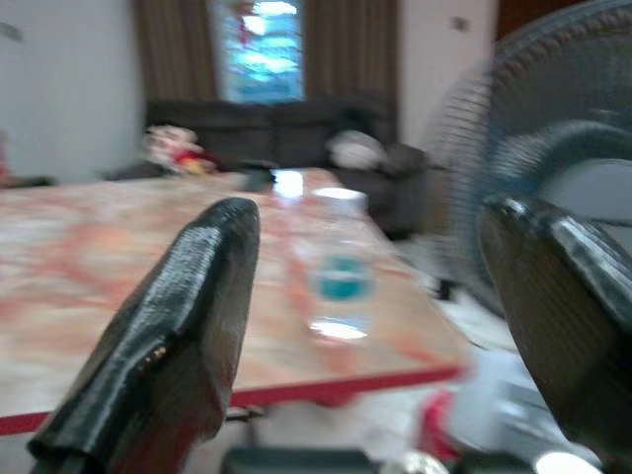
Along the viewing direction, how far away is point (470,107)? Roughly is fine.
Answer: roughly 400 millimeters
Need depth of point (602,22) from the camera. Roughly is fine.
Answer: roughly 349 millimeters
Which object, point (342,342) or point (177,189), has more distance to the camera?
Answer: point (177,189)
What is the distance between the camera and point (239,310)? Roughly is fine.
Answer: roughly 76 millimeters
